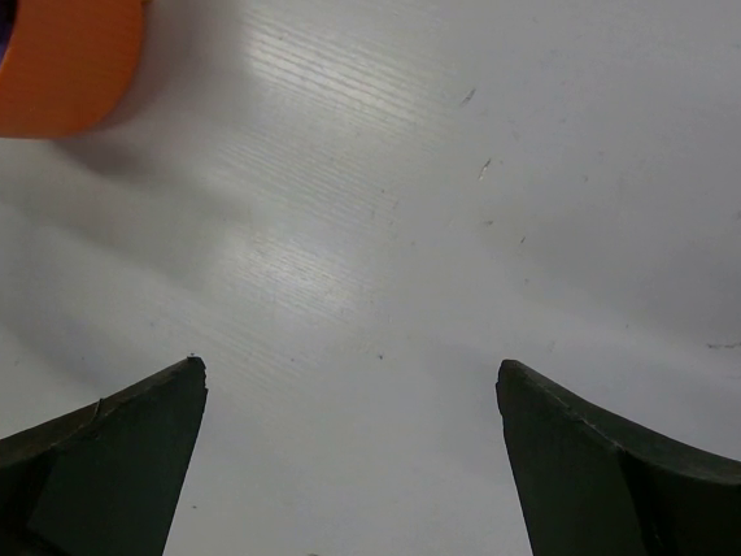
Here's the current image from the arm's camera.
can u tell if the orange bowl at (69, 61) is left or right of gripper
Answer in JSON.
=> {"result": "left"}
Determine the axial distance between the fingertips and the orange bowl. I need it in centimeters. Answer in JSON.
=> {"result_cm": 17.1}
